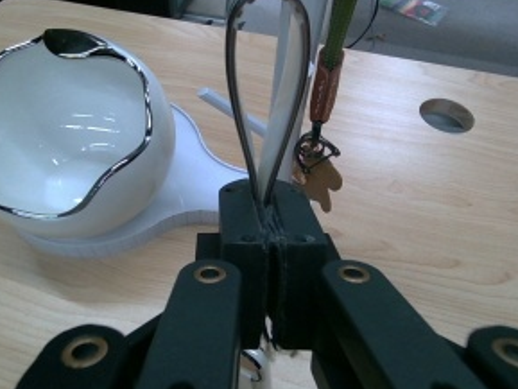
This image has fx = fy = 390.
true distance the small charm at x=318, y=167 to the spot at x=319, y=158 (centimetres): 0.6
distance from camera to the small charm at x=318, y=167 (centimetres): 24.5
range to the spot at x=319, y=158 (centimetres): 24.1
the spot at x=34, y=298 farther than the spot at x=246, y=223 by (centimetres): 15.8
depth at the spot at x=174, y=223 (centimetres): 28.4
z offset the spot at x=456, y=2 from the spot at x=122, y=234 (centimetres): 148.0
